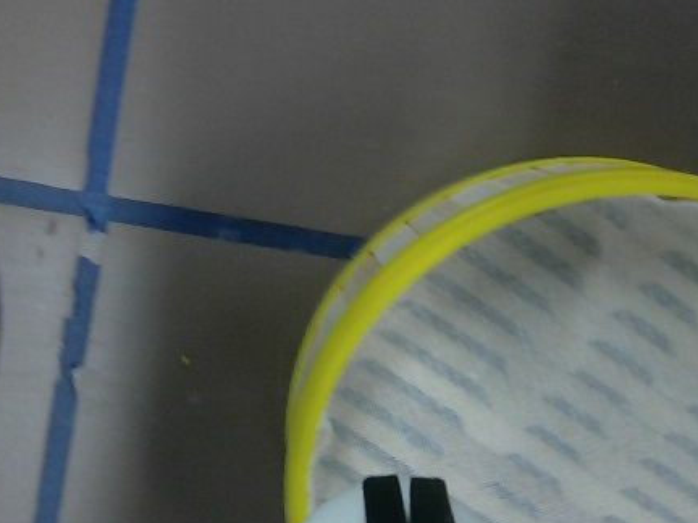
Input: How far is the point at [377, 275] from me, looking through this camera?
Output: 247 millimetres.
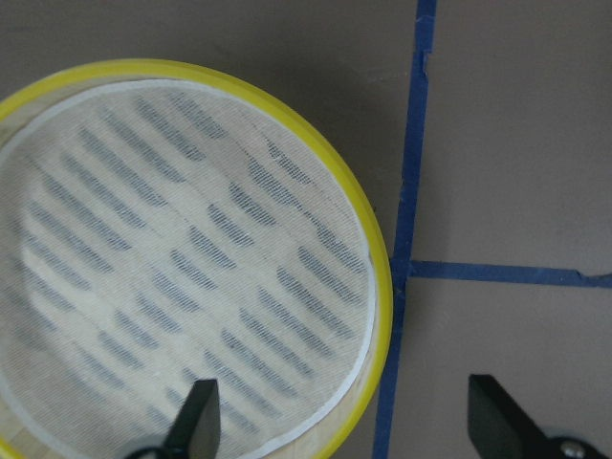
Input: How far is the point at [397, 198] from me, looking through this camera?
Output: 251 millimetres.
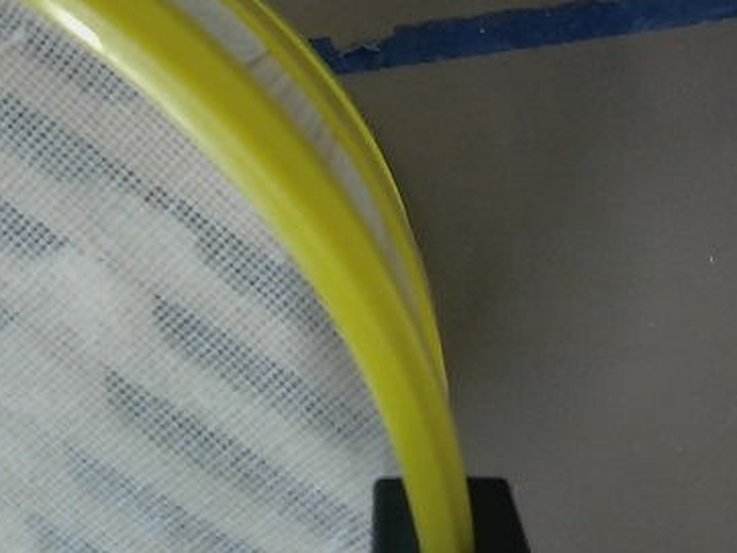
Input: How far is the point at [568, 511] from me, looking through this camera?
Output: 276 millimetres.
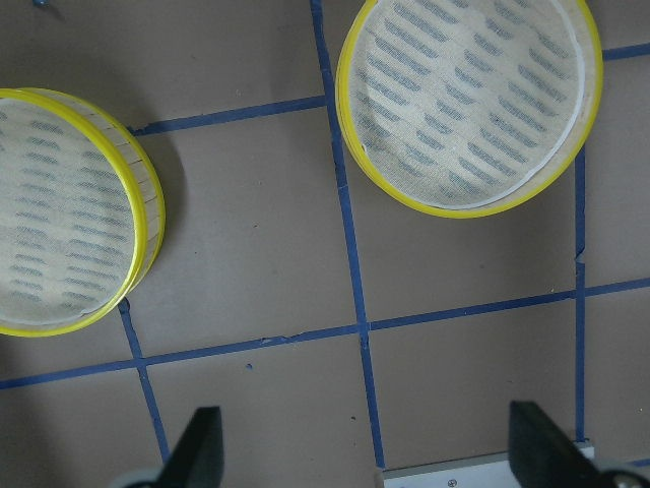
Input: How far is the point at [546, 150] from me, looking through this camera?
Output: 442 millimetres.
